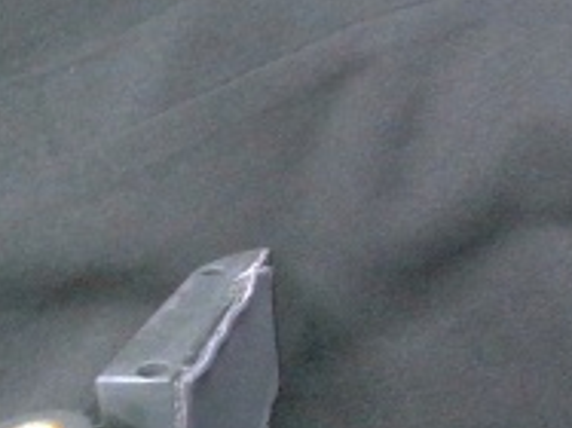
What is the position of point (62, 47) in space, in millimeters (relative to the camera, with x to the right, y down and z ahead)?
(-59, -45, 199)

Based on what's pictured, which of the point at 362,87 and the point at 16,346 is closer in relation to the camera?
the point at 16,346

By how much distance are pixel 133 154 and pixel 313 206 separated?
4.5 centimetres

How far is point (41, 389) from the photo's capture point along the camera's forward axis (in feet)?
0.403

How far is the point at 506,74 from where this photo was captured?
166 millimetres

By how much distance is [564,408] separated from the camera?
0.105 m

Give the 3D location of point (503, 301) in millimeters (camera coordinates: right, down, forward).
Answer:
(43, 17, 125)

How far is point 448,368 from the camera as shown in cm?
11.6

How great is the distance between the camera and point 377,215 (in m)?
0.139

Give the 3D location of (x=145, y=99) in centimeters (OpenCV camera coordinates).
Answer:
(-3.4, -2.8, 17.8)

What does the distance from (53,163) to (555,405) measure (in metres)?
0.122

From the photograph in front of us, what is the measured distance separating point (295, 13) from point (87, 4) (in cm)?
6.0

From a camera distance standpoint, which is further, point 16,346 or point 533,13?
point 533,13

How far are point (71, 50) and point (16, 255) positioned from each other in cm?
7.8

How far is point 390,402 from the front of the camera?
0.112 metres

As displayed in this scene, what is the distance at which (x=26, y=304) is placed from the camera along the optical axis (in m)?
0.137

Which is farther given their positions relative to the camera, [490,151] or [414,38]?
[414,38]

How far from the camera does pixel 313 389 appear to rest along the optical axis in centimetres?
11.5

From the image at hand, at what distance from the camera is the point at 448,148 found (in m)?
0.153

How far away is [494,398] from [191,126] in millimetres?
97

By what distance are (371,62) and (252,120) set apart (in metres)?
0.034
